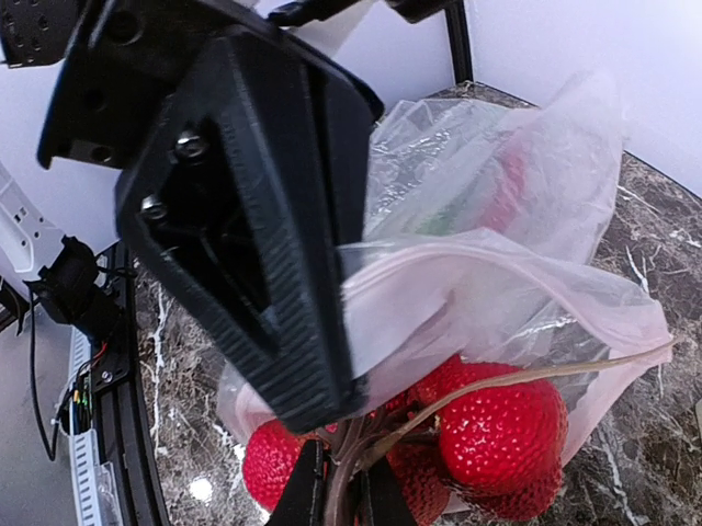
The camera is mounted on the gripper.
Operator: Estimate how far from the lens the spot at (125,489) is.
A: 63 centimeters B: 29 centimeters
Robot: B
Operator: how far apart the spot at (397,275) and the spot at (271,78)
A: 9 centimeters B: 2 centimeters C: 5 centimeters
Robot: C
Operator: What's the camera depth reading for the spot at (58,50)?
A: 12 centimeters B: 20 centimeters
Robot: A
Operator: What is the range offset of the spot at (121,499) behind the spot at (271,78)?
A: 21 centimeters B: 45 centimeters
Robot: A
Operator: What distance is there between the spot at (58,50) and the spot at (121,499)?
A: 19 centimeters B: 38 centimeters
Robot: B
Operator: Determine the distance from the spot at (244,192) to the spot at (125,489).
A: 75 centimeters B: 149 centimeters C: 38 centimeters
Robot: C
